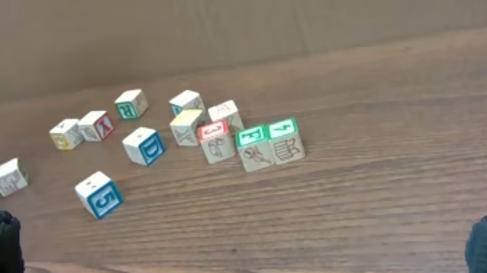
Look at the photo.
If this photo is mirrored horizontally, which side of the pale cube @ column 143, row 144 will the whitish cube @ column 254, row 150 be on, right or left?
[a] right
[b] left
[b]
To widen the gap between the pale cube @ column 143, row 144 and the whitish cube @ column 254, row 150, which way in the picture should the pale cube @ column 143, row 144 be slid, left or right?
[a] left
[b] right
[a]
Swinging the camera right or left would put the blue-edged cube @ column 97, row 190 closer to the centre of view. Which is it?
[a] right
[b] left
[b]
